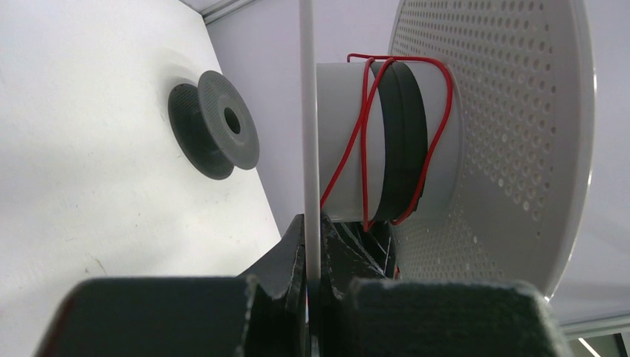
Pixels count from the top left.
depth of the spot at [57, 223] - 32.1 cm
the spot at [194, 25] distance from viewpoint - 76.0 cm
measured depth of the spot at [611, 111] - 69.3 cm
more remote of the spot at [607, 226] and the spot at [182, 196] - The spot at [607, 226]
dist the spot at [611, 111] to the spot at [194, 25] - 96.2 cm
